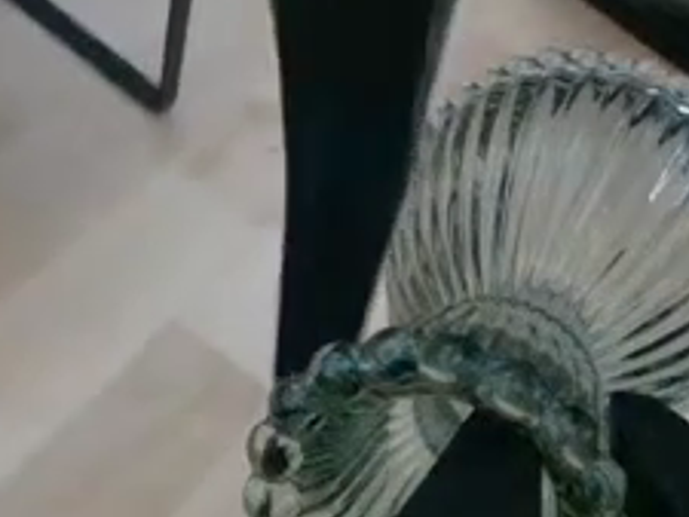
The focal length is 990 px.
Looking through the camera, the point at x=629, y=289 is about 0.14 m away.
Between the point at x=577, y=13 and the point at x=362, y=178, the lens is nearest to the point at x=362, y=178.
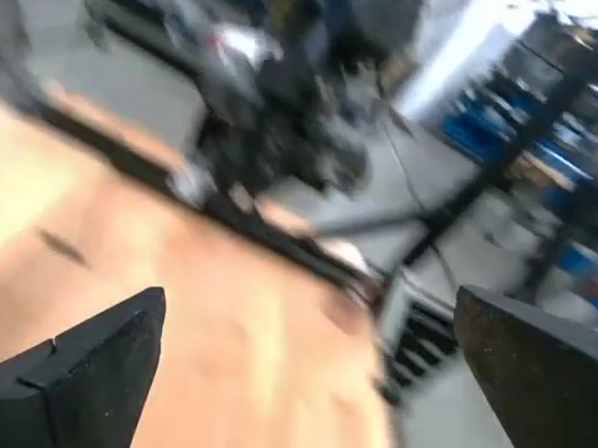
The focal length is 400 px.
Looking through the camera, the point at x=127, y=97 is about 2.66 m away.
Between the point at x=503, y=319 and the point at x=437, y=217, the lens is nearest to the point at x=503, y=319.
